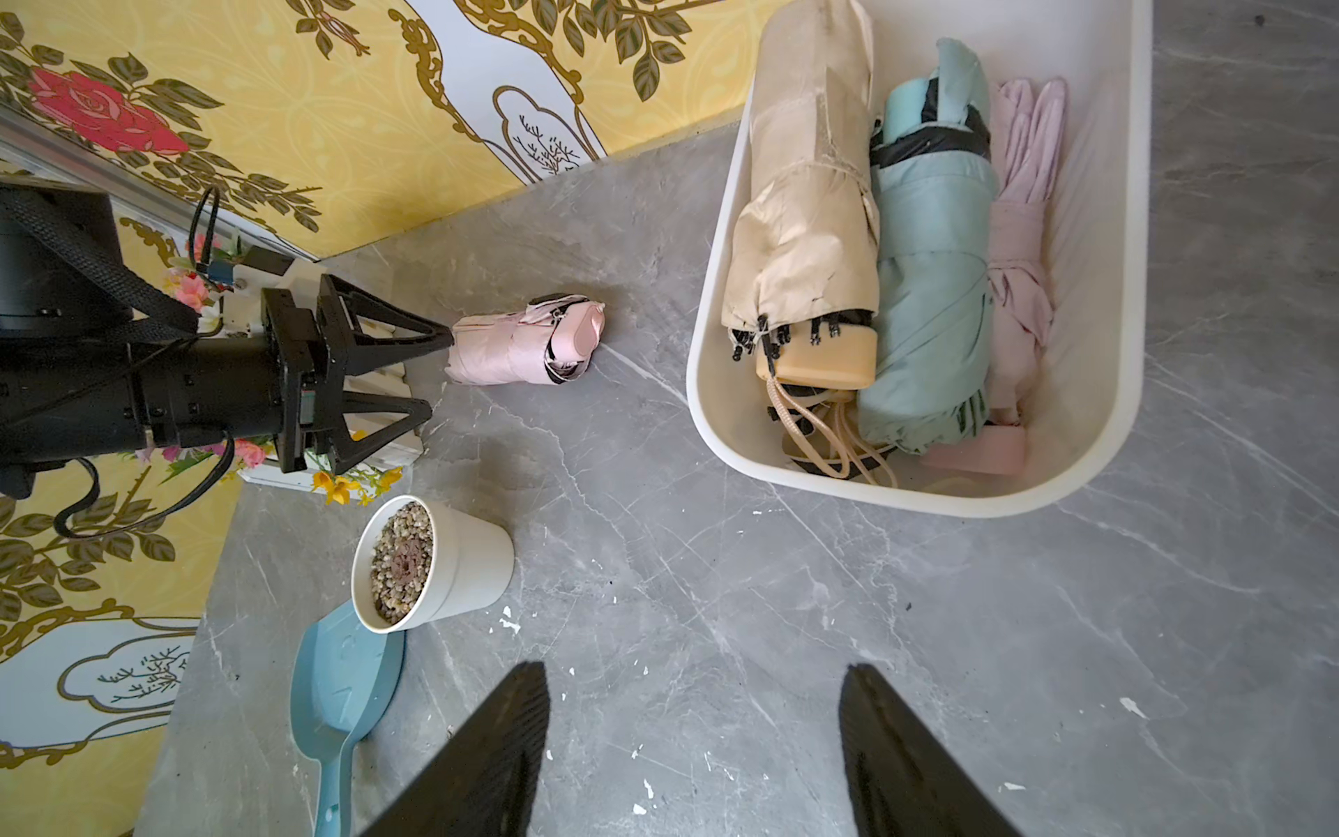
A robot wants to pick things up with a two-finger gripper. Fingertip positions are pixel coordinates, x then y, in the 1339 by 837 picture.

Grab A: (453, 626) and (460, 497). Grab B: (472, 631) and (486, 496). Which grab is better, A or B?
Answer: A

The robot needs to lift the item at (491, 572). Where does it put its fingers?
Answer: [[444, 633], [469, 502]]

